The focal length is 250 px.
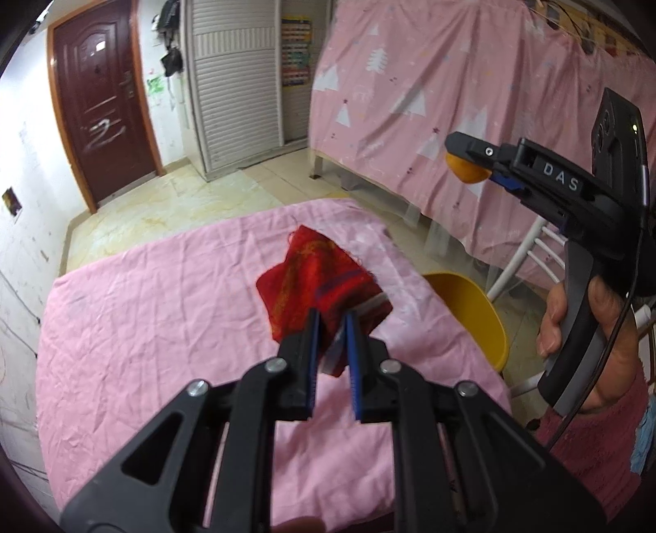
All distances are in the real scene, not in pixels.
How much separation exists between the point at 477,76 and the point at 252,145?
1.78m

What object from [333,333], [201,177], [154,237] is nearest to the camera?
[333,333]

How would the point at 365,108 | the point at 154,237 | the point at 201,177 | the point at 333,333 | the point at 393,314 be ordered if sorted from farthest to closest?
the point at 201,177, the point at 154,237, the point at 365,108, the point at 393,314, the point at 333,333

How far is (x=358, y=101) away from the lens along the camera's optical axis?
4.171 ft

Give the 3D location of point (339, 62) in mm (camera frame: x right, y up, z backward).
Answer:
(46, 1212, -1216)

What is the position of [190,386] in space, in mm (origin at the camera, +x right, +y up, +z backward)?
(-45, -41, -64)

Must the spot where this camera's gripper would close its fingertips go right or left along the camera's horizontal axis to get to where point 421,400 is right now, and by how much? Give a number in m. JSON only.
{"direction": "right", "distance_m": 0.026}

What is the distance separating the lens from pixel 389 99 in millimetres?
1146

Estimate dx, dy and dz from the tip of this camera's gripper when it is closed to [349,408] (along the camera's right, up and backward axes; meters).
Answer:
(0.016, -0.094, -0.059)

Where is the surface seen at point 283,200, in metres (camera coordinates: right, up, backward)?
(-0.333, 0.406, -1.693)

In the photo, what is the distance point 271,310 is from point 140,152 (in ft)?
8.41

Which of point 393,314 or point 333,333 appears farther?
point 393,314

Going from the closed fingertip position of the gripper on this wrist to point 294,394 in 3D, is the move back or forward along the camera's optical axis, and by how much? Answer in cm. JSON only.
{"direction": "back", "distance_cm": 6.0}

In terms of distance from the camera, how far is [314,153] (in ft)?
5.68

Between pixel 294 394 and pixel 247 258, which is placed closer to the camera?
pixel 294 394

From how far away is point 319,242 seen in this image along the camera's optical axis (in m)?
0.14

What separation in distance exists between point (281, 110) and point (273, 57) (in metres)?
0.51

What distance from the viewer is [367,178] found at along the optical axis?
1.49 meters

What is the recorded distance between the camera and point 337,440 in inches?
6.67

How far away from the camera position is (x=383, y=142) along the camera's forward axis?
1.29 m

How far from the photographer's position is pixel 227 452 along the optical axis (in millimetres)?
43

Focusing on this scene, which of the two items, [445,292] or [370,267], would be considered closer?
[370,267]

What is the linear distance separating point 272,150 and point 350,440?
2.32 m

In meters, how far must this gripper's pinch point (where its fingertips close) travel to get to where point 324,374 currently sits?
0.10

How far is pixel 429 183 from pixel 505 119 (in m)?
0.53

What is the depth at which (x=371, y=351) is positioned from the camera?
0.09 meters

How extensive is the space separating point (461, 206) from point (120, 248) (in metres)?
2.13
